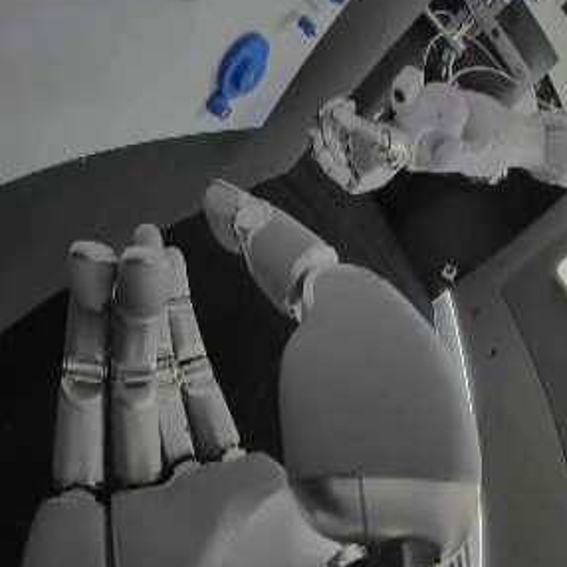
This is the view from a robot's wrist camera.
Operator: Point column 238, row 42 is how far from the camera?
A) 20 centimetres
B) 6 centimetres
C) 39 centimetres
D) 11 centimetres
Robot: A)
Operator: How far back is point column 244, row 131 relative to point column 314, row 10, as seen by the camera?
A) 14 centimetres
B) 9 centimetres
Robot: A)
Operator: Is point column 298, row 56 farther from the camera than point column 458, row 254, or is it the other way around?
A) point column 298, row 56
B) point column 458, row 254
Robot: B)
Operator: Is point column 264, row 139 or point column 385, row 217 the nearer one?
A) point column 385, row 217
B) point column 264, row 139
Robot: B)
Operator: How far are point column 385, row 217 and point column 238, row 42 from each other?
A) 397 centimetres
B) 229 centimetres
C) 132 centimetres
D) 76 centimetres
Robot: B)
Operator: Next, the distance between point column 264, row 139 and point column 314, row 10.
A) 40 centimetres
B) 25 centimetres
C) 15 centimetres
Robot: B)
